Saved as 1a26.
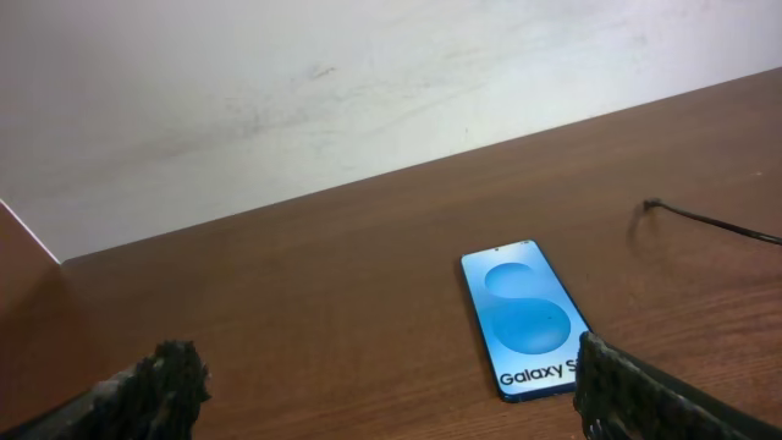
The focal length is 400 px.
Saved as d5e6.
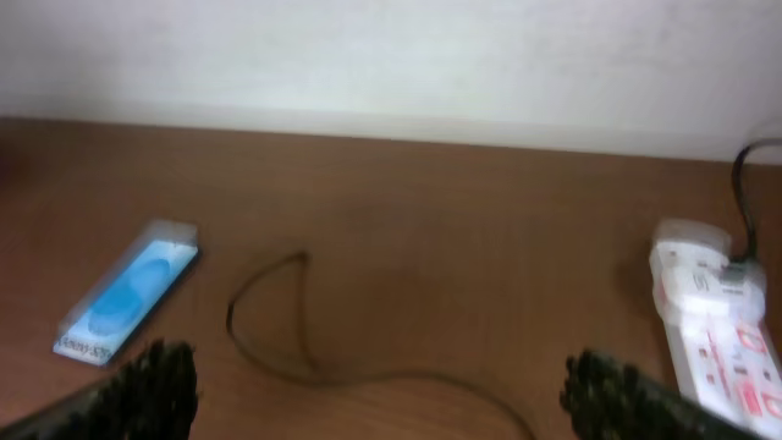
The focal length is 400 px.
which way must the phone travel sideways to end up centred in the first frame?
left

